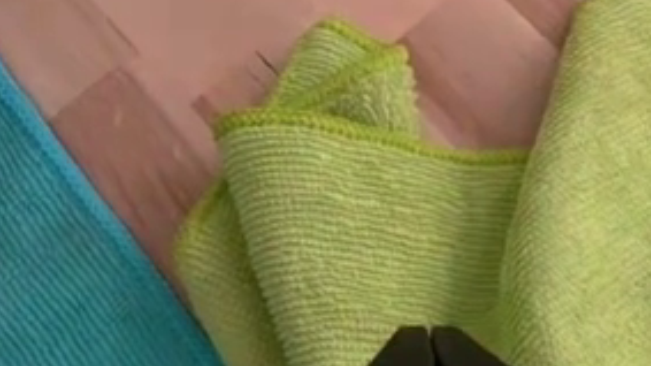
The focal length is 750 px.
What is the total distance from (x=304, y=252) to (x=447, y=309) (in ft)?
0.125

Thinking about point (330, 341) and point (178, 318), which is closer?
point (330, 341)

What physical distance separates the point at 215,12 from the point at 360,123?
0.055 metres

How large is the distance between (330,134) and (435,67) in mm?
49

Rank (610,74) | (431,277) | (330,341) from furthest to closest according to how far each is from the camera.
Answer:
(610,74) → (431,277) → (330,341)

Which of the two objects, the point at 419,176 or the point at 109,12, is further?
the point at 109,12

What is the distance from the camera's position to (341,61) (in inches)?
7.91

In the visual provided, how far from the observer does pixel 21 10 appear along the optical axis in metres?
0.209

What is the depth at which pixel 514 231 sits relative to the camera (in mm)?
173

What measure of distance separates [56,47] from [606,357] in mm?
160

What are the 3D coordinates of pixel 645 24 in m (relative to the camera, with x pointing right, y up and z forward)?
(0.091, 0.045, 0.210)

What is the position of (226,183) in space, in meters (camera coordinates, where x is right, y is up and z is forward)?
(-0.023, 0.000, 0.178)

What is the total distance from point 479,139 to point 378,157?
37mm

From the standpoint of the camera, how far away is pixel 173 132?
7.89 inches

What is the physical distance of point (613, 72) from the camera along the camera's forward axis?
0.198 m

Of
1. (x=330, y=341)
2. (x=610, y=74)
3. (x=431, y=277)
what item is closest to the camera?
(x=330, y=341)

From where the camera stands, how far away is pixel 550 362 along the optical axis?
0.490 feet

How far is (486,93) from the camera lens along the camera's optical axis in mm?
208

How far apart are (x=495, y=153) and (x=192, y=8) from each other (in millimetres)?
92

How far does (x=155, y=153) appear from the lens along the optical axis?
0.198m

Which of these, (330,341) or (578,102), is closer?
(330,341)

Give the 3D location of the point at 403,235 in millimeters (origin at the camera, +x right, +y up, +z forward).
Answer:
(19, -13, 176)

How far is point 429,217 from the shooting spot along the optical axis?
18.2 cm
